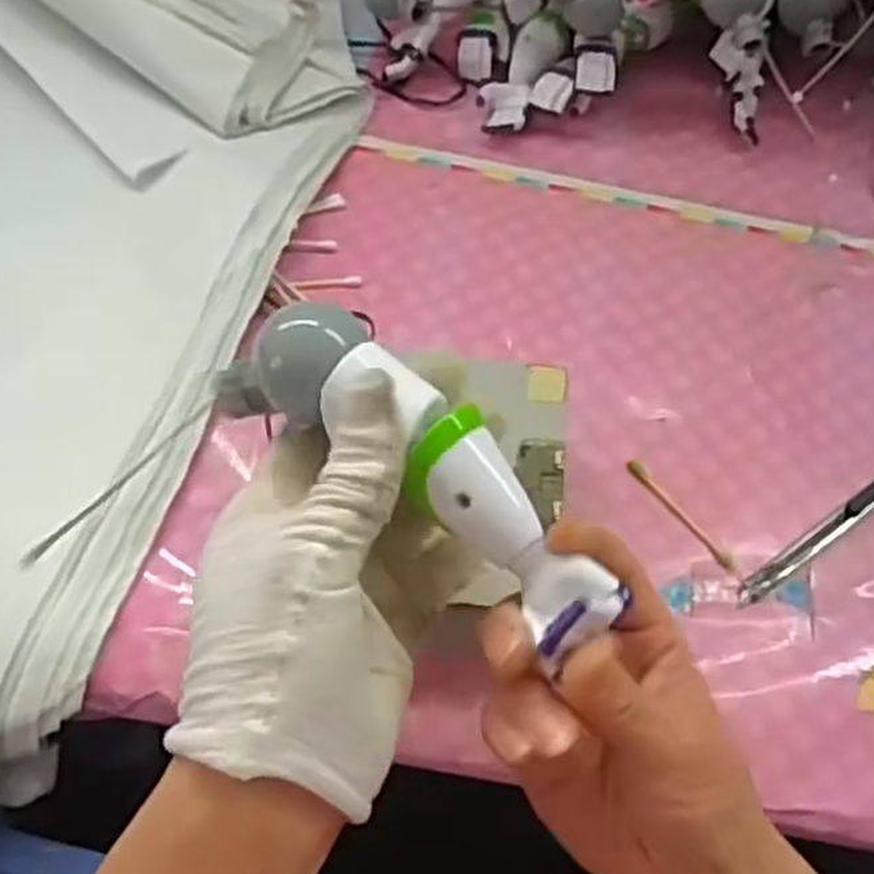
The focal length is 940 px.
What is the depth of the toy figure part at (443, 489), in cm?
28.2
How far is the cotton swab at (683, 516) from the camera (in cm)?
45.6
